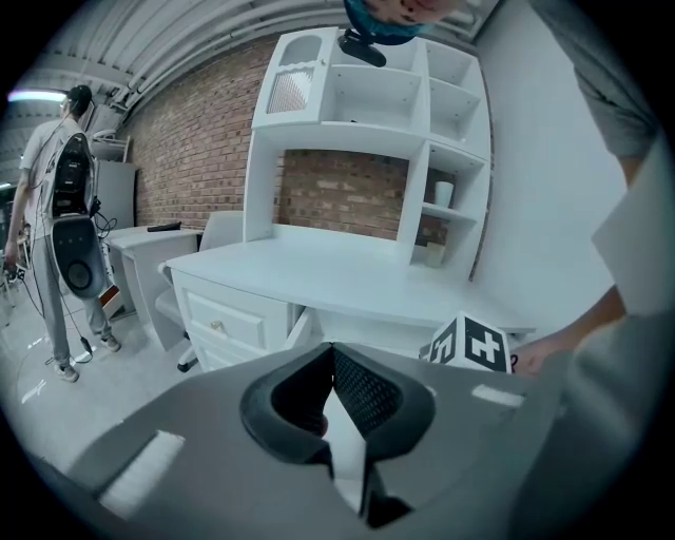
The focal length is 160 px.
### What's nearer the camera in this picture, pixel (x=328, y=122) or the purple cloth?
I can't find the purple cloth in this picture.

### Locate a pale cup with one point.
(x=442, y=194)

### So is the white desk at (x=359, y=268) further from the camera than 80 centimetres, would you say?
no

